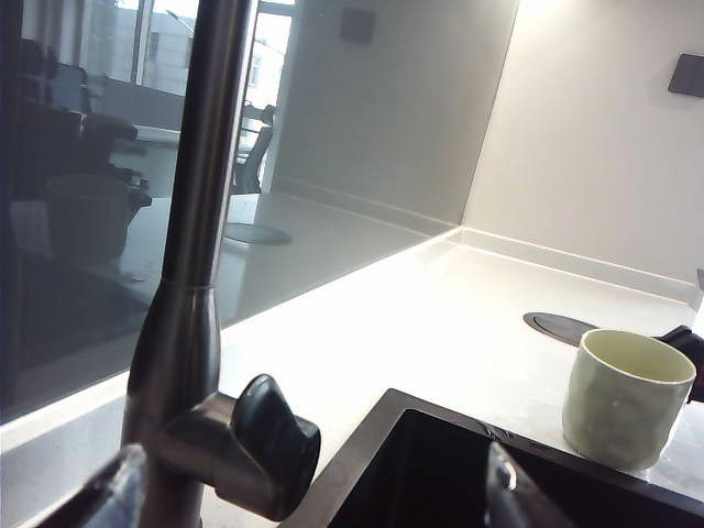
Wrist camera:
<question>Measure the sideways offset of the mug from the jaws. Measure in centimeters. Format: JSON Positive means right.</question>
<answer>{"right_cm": 22.4}</answer>
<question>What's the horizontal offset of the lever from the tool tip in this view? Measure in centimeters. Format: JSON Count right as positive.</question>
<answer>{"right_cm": -2.4}</answer>
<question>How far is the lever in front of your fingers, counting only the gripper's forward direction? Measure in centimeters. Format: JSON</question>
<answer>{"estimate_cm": 5.7}</answer>
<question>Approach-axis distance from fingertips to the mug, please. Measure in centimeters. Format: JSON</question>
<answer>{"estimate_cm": 24.5}</answer>
